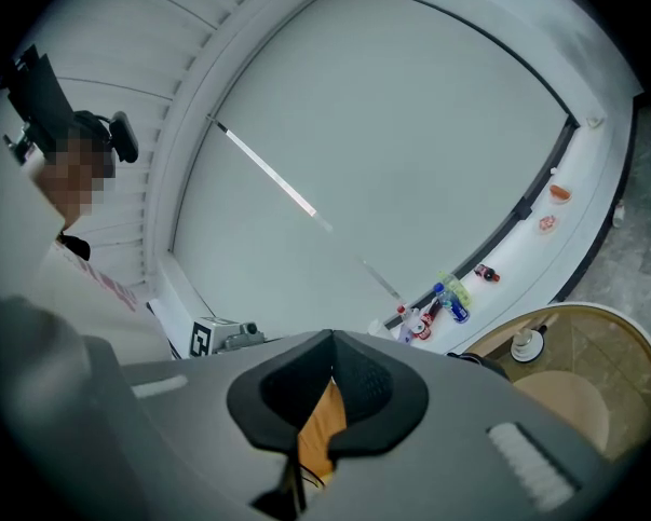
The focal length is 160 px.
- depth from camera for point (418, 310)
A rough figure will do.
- The depth is 83 cm.
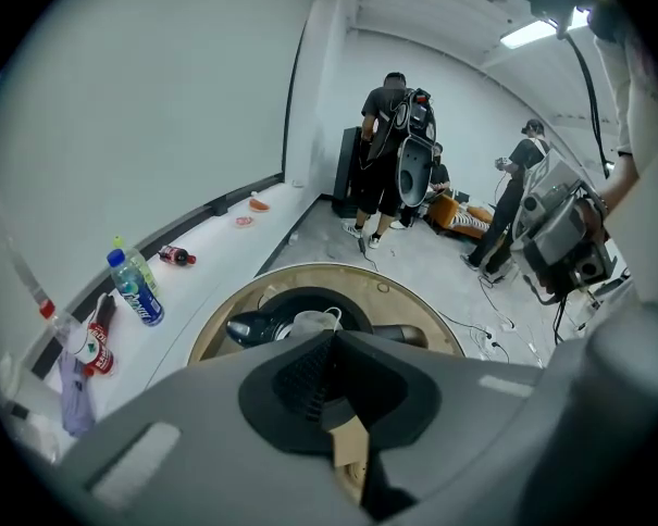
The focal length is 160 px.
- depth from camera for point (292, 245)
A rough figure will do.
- The depth is 142 cm.
